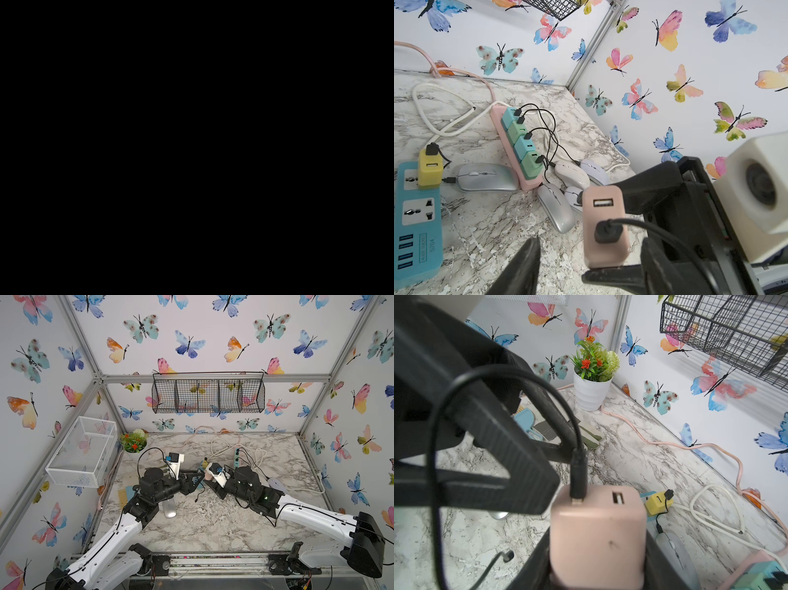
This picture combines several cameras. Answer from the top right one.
What lateral offset do the fingertips have to make up to be aligned with the yellow charger at x=430, y=170? Report lengths in m. Tell me briefly.
Answer: That's 0.220 m to the left.
how far to the blocky pink charger at x=605, y=254 from gripper tips in each direction
Report lengths in m. Tell me briefly.
Answer: Estimate: 0.010 m to the right, 0.016 m down and 0.006 m forward.
Which do the jaws come closer to, the pink power strip at x=513, y=146 or the flat blue power strip at x=416, y=228? Tell me briefly.
Answer: Go with the flat blue power strip.
What depth does the camera see the yellow charger at x=430, y=170 at? Report lengths in m. Tell me briefly.
Answer: 0.265 m from the camera.
